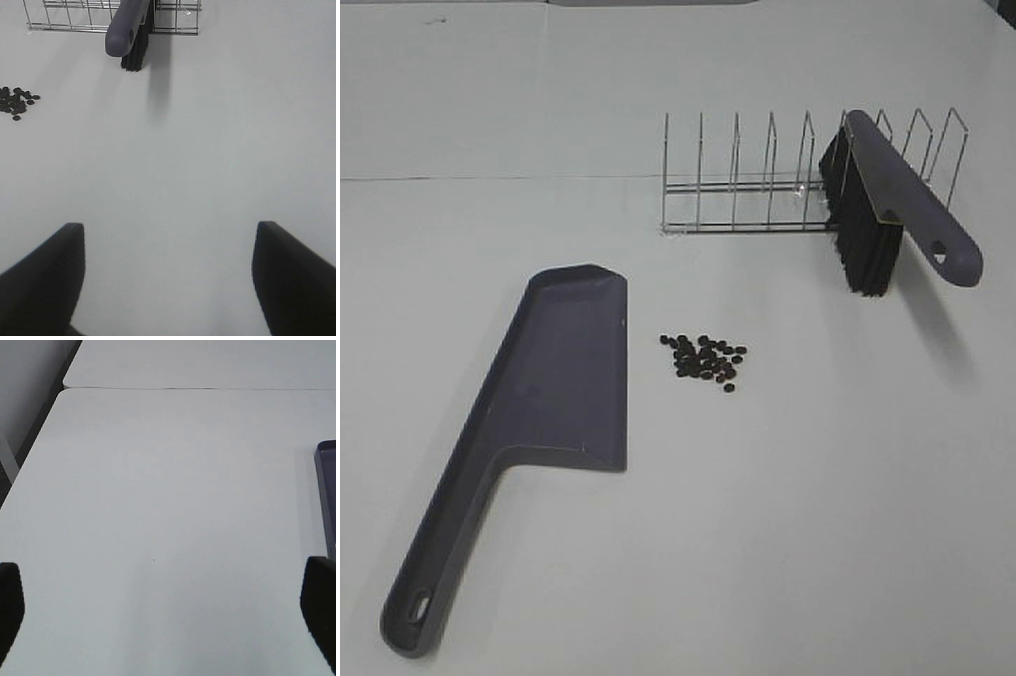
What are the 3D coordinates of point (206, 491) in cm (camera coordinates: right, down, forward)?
(5.5, -2.4, 49.7)

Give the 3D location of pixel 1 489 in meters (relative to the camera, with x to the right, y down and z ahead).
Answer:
(-0.667, -0.075, 1.375)

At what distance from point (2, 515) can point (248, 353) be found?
1.982ft

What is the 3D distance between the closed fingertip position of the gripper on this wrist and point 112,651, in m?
0.271

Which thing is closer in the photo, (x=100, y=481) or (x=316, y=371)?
(x=100, y=481)

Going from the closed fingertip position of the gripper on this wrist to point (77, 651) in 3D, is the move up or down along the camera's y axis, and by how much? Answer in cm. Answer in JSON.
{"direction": "down", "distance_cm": 12.0}

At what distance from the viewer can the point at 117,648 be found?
0.361m

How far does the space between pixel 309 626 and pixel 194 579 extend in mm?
293

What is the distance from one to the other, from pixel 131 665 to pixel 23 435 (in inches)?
17.90

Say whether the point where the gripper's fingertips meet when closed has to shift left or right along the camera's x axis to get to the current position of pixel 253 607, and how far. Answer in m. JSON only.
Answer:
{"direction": "right", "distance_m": 0.096}

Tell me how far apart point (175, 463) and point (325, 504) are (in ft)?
0.719

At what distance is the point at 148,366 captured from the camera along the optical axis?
2.364 ft

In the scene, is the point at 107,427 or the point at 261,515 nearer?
the point at 261,515

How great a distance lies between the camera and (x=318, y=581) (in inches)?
4.41

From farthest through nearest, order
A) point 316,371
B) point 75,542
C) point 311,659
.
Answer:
point 316,371, point 75,542, point 311,659

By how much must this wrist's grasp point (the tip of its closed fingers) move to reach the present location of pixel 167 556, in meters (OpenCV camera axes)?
(0.002, 0.034, 0.307)

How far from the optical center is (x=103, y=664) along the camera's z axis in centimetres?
35.2

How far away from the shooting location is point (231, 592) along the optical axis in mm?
400

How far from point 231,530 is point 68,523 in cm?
21.7

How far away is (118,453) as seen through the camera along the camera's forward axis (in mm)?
549

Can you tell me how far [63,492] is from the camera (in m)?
0.495

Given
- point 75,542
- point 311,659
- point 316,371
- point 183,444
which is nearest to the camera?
point 311,659

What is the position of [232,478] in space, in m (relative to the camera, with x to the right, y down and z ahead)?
(0.096, -0.044, 0.514)

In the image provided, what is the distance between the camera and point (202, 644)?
1.195 feet

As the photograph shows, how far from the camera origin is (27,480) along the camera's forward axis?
51.0cm

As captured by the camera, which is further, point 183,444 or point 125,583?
point 183,444

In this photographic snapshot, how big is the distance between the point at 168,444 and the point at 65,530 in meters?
0.221
